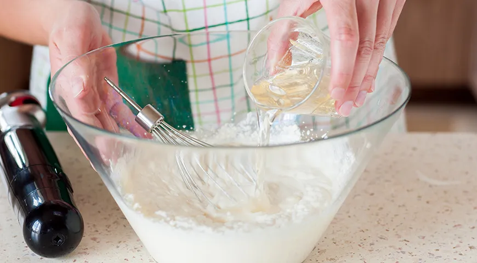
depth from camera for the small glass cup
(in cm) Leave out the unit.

57.7

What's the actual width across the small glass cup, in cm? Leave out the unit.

6.5

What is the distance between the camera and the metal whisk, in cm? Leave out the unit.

52.1

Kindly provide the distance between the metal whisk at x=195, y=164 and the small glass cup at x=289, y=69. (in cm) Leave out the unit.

10.9

